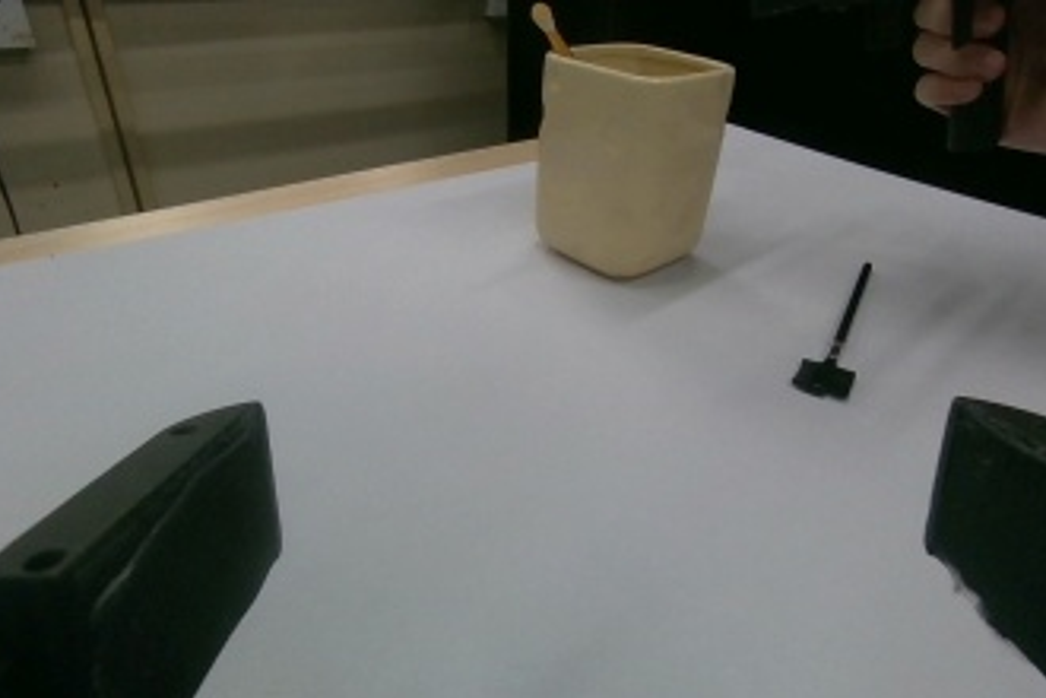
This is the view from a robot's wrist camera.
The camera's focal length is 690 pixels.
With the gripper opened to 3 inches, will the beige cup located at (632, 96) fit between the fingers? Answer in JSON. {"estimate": false}
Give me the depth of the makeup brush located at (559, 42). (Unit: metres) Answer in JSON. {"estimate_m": 0.364}
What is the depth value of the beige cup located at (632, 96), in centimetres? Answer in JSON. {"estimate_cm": 33.2}
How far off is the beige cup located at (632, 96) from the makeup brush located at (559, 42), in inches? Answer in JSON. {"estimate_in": 2.5}
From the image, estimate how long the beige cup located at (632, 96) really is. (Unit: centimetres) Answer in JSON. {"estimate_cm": 13.8}
